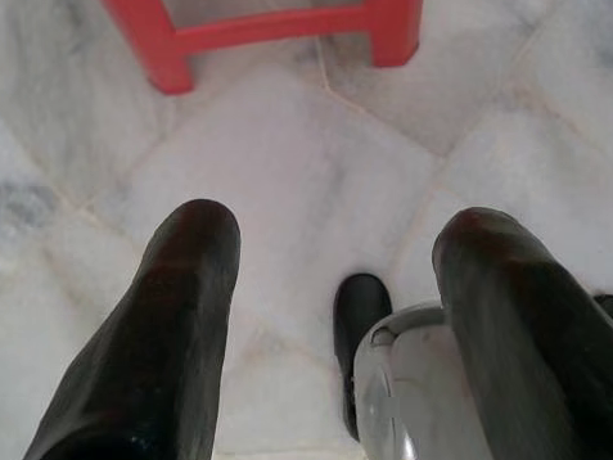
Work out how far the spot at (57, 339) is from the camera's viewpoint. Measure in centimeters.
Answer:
65.2 centimeters.
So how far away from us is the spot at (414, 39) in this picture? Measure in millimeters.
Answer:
602 millimeters.
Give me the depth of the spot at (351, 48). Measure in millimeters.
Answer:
650 millimeters.
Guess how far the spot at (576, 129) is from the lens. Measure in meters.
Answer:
0.636 meters.
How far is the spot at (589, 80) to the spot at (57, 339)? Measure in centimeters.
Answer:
74.4 centimeters.
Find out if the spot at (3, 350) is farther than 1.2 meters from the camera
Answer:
No.
